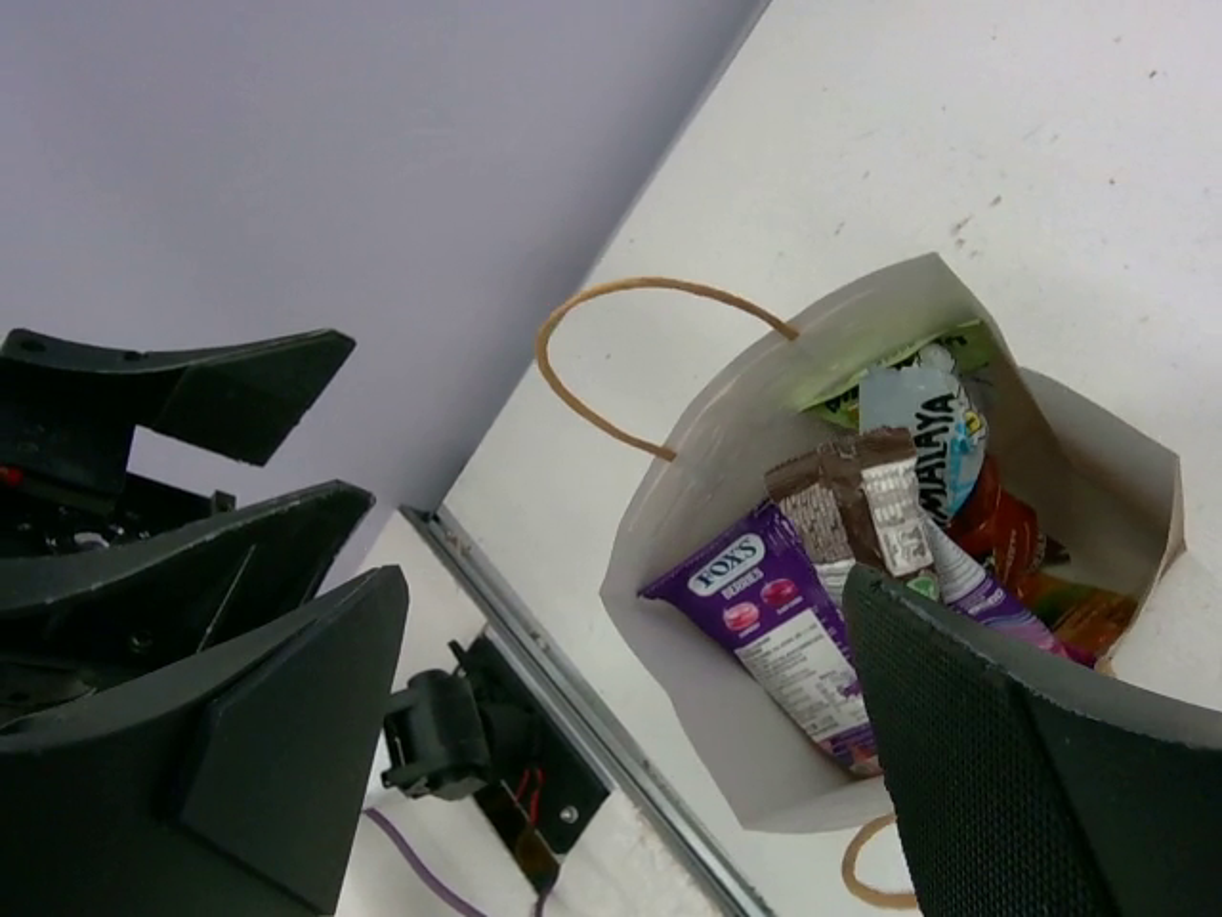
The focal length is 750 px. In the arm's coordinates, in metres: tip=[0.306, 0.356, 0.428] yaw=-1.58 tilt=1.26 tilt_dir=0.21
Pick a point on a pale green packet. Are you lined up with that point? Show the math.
Pale green packet: pixel (969, 342)
Going straight down, the gripper lands at: (992, 666)
Offset right in the image ≈ 0.043 m, ignoring height (the point only appears left of the landing spot because of the viewpoint)
Offset up in the image ≈ 0.121 m
Image right, in the arm's axes = (cos(yaw), sin(yaw)) = (cos(-1.58), sin(-1.58)) = (-0.009, -1.000)
Image up, in the arm's axes = (-sin(yaw), cos(yaw)) = (1.000, -0.009)
Move = offset right * image right + offset up * image up = 0.043 * (-0.009, -1.000) + 0.121 * (1.000, -0.009) = (0.121, -0.044) m
Goal = tip + move = (0.306, 0.356) + (0.121, -0.044) = (0.427, 0.312) m
Length of the move = sqrt(0.121^2 + (-0.044)^2) = 0.129 m
Lined up (within 0.02 m)? 0.129 >= 0.02, so no
